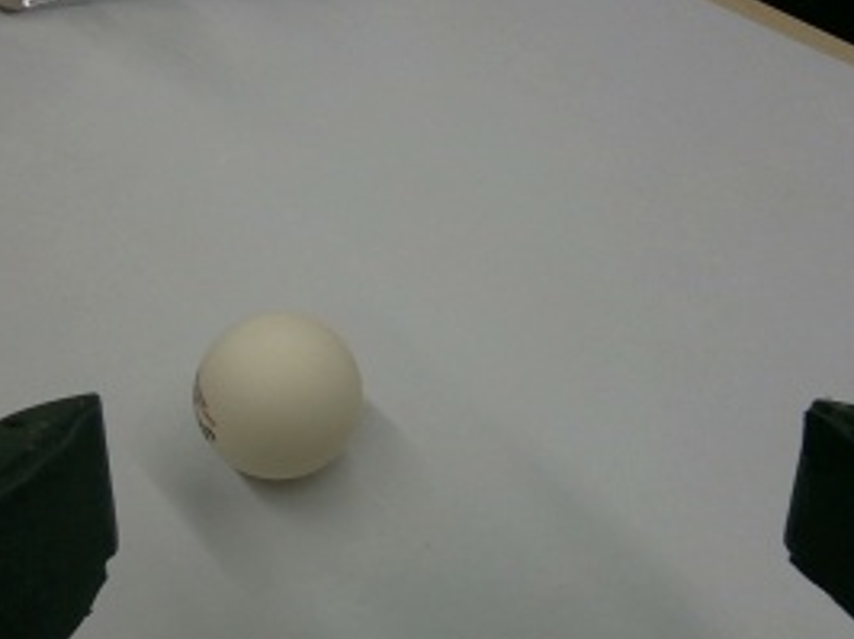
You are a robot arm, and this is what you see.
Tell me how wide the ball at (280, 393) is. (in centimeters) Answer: 3.7 cm
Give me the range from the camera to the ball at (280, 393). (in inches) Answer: 6.0 in
